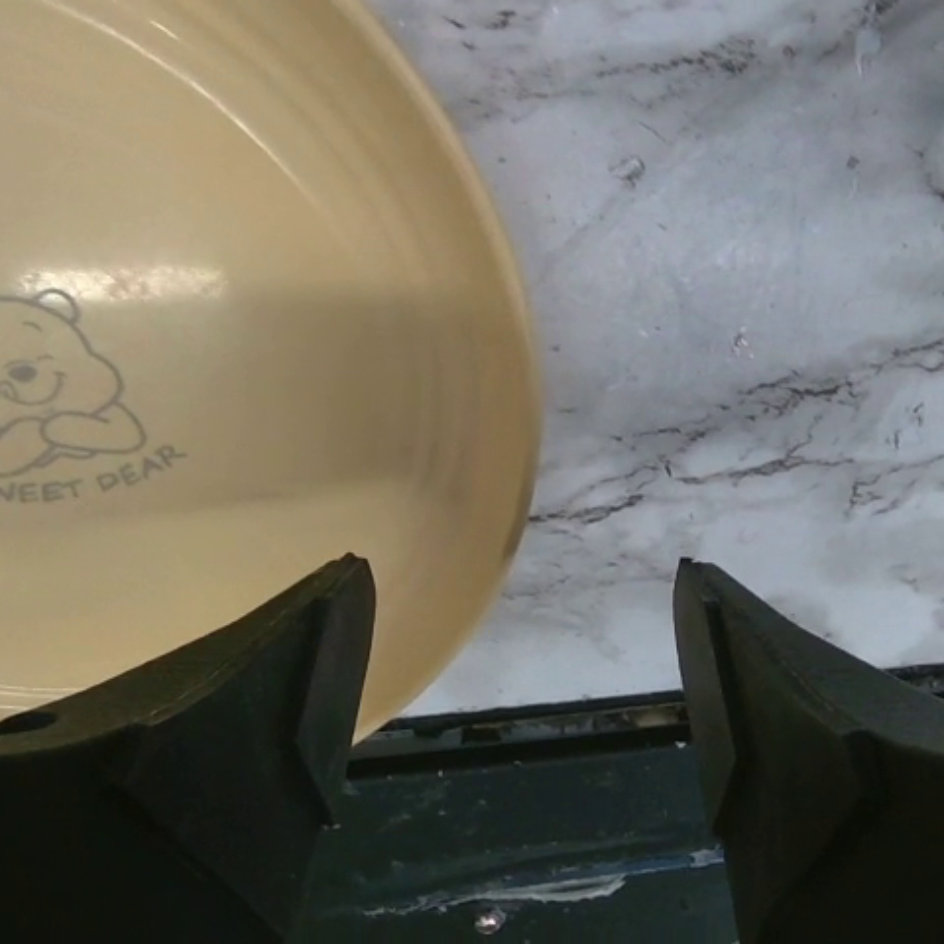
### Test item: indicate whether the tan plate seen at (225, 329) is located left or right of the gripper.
Pretty sure it's left.

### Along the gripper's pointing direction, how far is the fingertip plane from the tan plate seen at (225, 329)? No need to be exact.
4 cm or so.

